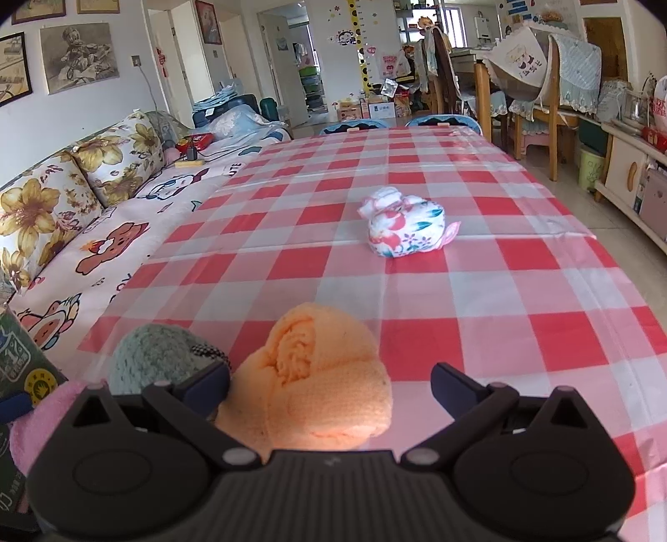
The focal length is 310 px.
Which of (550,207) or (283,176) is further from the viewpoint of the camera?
(283,176)

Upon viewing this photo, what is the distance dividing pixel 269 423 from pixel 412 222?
0.629 ft

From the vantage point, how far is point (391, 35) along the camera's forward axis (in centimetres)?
277.7

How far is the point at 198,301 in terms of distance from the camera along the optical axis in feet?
0.892

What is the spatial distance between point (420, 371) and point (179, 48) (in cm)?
319.3

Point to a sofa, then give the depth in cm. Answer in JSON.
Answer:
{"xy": [125, 234], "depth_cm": 78.5}

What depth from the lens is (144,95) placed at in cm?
139.6

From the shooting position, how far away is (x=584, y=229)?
250 millimetres

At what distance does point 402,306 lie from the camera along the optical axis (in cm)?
22.0

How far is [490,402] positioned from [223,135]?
70.59 inches

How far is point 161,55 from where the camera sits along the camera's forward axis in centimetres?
178.9

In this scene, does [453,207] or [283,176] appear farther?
[283,176]

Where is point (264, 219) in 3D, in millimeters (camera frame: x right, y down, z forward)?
(-87, -93, 385)

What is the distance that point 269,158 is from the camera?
2.206 feet

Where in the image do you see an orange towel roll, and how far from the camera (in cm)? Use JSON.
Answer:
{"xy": [317, 375], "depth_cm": 10.2}

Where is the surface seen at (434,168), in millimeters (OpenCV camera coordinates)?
(158, -193, 438)

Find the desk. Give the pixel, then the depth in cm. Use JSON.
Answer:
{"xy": [480, 291], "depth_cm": 21.5}

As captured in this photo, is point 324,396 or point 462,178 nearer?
point 324,396

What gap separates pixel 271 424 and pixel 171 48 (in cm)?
315.5

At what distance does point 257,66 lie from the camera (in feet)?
10.130
